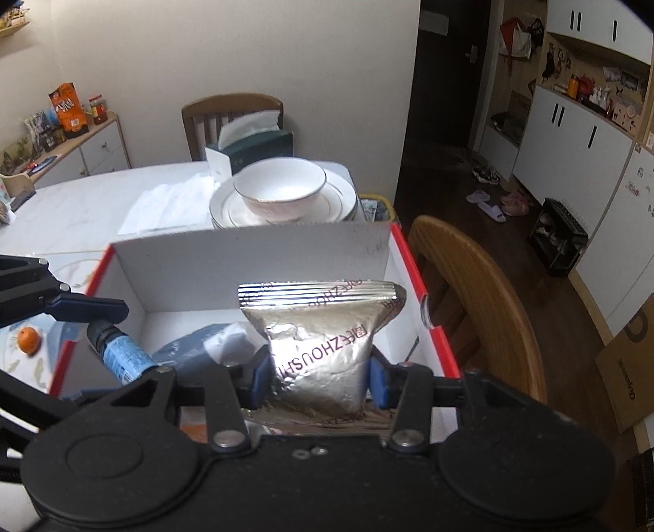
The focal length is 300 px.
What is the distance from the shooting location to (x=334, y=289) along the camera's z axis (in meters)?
0.152

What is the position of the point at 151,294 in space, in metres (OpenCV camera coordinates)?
(-0.188, 0.016, 0.304)

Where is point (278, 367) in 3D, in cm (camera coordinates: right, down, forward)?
(-1.8, 3.8, 12.7)

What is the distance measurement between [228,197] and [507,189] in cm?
248.3

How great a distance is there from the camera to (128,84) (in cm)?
93.7

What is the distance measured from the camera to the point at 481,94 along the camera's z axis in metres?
2.206

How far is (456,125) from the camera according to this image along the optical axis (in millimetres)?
2512

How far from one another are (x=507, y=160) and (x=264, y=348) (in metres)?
2.728

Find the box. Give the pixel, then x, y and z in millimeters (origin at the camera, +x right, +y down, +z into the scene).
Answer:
[253, 266], at (-65, -13, 294)

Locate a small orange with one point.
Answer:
(29,339)

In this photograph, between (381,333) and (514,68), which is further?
(514,68)

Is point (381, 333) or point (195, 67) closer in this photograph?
point (381, 333)

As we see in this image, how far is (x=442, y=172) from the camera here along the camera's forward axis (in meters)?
2.261

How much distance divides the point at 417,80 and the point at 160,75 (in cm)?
221.2

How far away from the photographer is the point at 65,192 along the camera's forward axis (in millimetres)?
573

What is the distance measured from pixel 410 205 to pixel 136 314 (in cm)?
186.4

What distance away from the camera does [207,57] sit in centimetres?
91.3

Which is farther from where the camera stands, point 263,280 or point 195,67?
point 195,67

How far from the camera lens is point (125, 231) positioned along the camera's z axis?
44.4 centimetres

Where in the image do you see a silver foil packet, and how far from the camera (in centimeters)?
(323, 343), 13.1 centimeters

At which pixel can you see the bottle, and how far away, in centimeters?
(122, 355), 14.0 centimeters
